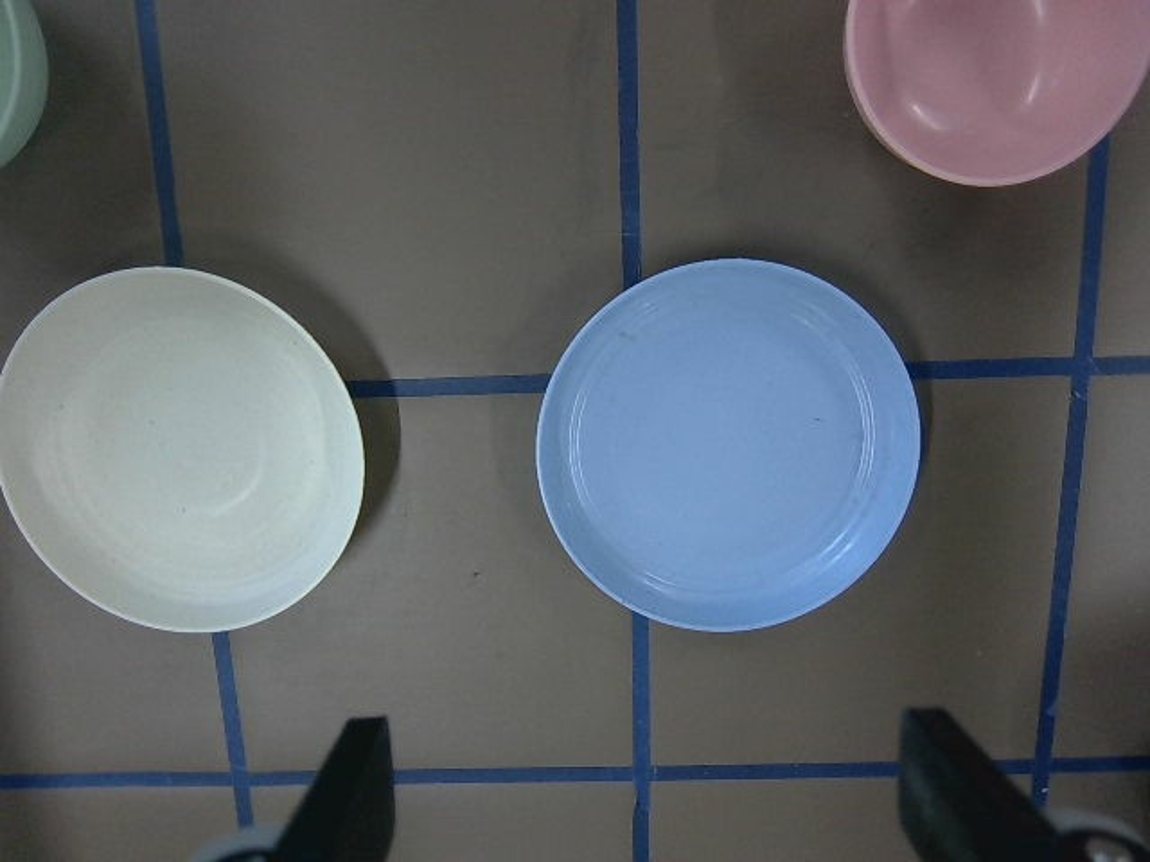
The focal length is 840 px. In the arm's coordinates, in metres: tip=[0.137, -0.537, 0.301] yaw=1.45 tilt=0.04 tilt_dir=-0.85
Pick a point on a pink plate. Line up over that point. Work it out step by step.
Pink plate: pixel (983, 90)
Spot straight below the gripper: (617, 457)
Offset right in the picture: about 0.185 m
Offset up in the picture: about 0.185 m
Picture right, in the arm's axes = (cos(yaw), sin(yaw)) = (cos(1.45), sin(1.45)) = (0.121, 0.993)
Picture up, in the arm's axes = (-sin(yaw), cos(yaw)) = (-0.993, 0.121)
Move = offset right * picture right + offset up * picture up = 0.185 * (0.121, 0.993) + 0.185 * (-0.993, 0.121) = (-0.161, 0.206) m
New position = tip + move = (0.137, -0.537) + (-0.161, 0.206) = (-0.024, -0.331) m
Length of the move = sqrt((-0.161)^2 + 0.206^2) = 0.261 m
Lined up before the move (within 0.02 m)? 0.261 >= 0.02, so no
